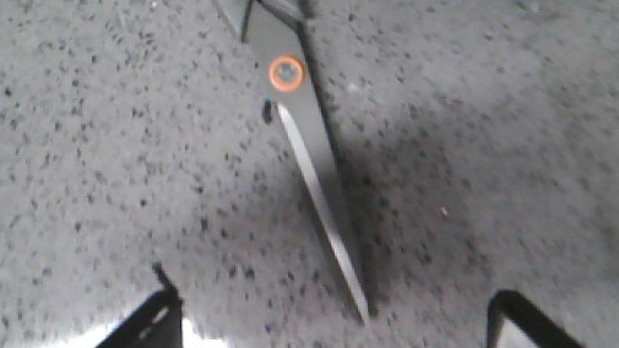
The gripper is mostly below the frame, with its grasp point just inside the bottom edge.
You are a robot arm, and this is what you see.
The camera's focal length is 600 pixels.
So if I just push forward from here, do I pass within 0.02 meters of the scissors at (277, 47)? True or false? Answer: False.
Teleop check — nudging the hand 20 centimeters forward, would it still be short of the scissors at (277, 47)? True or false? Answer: False.
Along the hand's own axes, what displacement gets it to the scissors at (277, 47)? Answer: 0.020 meters left / 0.041 meters up / 0.094 meters forward.
